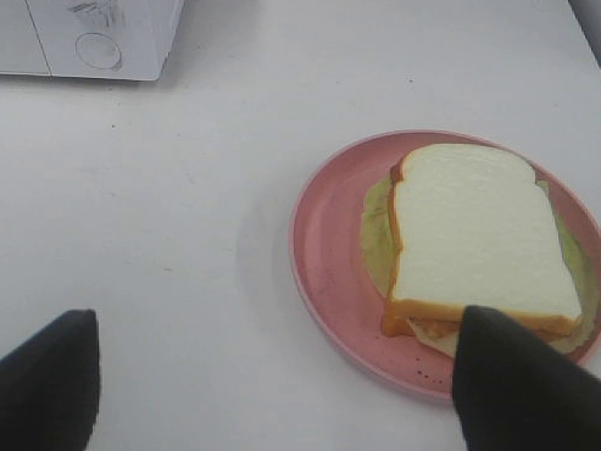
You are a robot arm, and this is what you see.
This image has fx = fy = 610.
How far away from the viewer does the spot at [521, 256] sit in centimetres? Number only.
37.8
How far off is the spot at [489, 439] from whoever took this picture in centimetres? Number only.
11.0
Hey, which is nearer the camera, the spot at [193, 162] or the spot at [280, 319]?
spot at [280, 319]
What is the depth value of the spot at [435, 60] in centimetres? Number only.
57.4
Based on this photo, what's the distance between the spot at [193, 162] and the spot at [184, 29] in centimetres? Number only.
18.0
